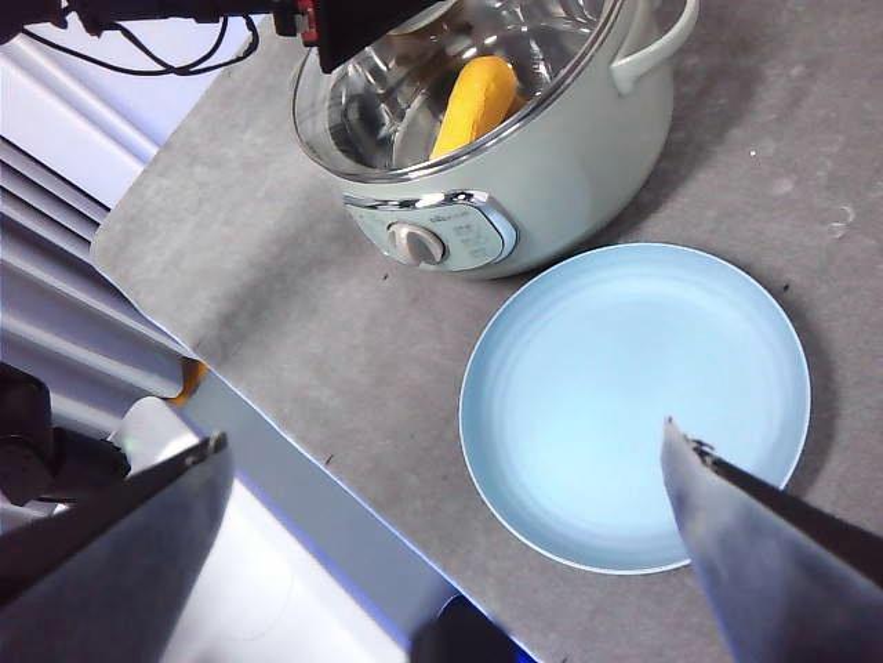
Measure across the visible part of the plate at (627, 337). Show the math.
Real size ≈ 19.8 cm
Opposite edges: (494, 513), (768, 294)
Apparent size = sqrt((768 - 494)^2 + (513 - 294)^2) = 351 px
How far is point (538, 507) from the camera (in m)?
0.370
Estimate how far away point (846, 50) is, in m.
0.416
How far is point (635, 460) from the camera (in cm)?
35.8
